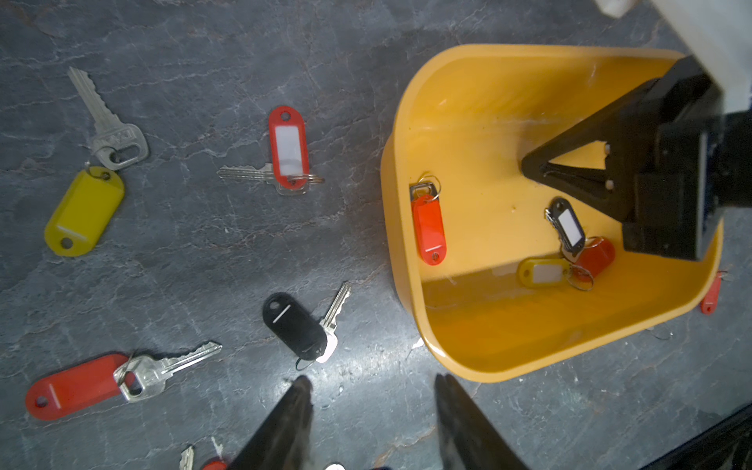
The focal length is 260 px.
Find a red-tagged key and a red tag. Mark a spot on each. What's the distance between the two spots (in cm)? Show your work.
Red-tagged key: pixel (74, 389), depth ≈ 14.3 cm
Red tag: pixel (286, 120), depth ≈ 16.9 cm
Gap in the image plane ≈ 18.3 cm
Depth gap = 16.9 − 14.3 = 2.6 cm
Distance = √(gap in the image plane² + depth gap²) = √(18.3² + 2.6²) = 18.5 cm
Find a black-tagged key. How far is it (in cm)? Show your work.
Pixel: (288, 320)
Edges: (267, 298), (322, 353)
Size in the image = √((322 − 267)² + (353 − 298)²) = 78 px
Real size ≈ 5.0 cm
Depth = focal length × real size / size in the image = 260 × 5.0 / 78 = 16.7 cm
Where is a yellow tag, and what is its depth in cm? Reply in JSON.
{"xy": [539, 271], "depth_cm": 21.9}
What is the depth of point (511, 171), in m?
0.21
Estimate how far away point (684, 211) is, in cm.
11.7
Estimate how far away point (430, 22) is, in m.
0.20
